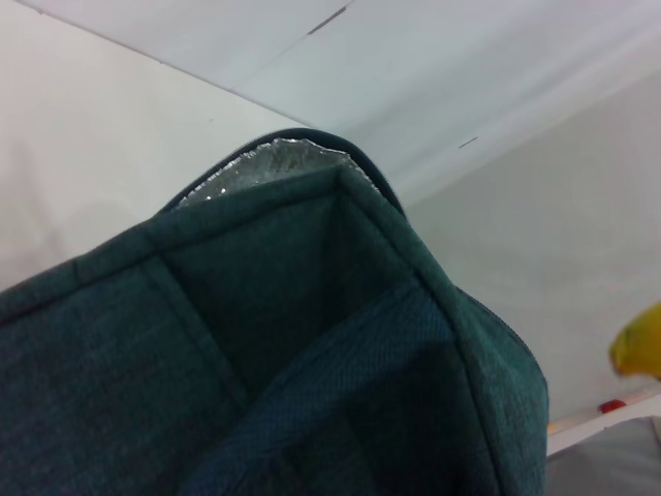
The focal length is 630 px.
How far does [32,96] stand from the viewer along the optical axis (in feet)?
1.213

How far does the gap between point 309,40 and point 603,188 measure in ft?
3.334

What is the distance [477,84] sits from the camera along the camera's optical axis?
915 millimetres

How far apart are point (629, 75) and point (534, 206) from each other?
32.7 centimetres

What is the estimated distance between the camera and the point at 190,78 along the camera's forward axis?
0.574 metres

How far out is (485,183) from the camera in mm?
1446

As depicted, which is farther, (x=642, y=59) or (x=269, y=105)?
(x=642, y=59)

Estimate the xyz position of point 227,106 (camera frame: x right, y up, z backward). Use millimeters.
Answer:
(-94, 141, -620)

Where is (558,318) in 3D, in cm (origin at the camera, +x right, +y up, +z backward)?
(54.2, -15.9, -146.6)

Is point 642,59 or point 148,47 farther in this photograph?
point 642,59

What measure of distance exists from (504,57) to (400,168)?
0.358m

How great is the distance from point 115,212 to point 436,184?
1.134m

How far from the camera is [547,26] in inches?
32.06

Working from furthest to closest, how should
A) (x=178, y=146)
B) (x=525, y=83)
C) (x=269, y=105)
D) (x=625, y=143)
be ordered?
1. (x=625, y=143)
2. (x=525, y=83)
3. (x=269, y=105)
4. (x=178, y=146)

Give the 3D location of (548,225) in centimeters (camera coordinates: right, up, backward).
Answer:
(50.9, 5.5, -143.2)

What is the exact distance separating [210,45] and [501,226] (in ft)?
3.448

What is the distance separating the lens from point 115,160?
0.411m

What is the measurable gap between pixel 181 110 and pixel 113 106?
3.70 inches

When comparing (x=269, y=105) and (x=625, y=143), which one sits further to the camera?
(x=625, y=143)

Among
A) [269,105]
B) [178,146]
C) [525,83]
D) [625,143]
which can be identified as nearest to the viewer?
[178,146]

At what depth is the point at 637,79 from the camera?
1322 mm

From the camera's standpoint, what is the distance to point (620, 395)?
147.0 cm

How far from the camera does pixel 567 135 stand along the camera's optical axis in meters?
1.389
